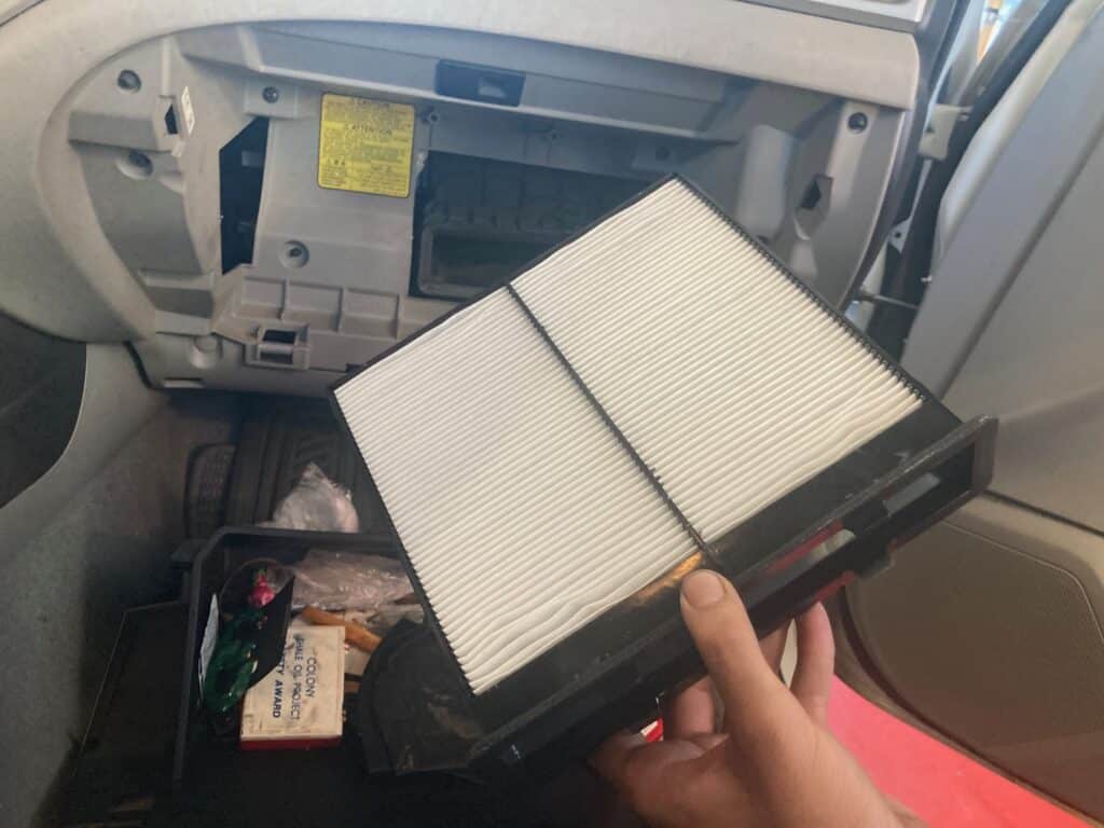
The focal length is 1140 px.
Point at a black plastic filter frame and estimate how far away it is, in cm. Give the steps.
Location: (745, 552)
Edges: (403, 768), (988, 419)
Apparent span = sqrt((988 - 403)**2 + (768 - 419)**2) = 681 px
Real span ~ 25.7 cm
Depth = focal length * real span / apparent span = 1140 * 25.7 / 681 = 43.0 cm
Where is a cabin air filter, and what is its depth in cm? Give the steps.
Location: (635, 465)
Edges: (414, 576), (873, 350)
Apparent span = sqrt((873 - 414)**2 + (576 - 350)**2) = 512 px
Real span ~ 20.7 cm
Depth = focal length * real span / apparent span = 1140 * 20.7 / 512 = 46.1 cm
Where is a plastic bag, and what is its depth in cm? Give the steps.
Location: (355, 585)
Edges: (294, 571), (421, 607)
Apparent span = sqrt((421 - 294)**2 + (607 - 571)**2) = 132 px
Real span ~ 7.9 cm
Depth = focal length * real span / apparent span = 1140 * 7.9 / 132 = 68.2 cm
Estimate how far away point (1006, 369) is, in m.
0.61
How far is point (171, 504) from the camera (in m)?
0.75
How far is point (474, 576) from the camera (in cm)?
45.4
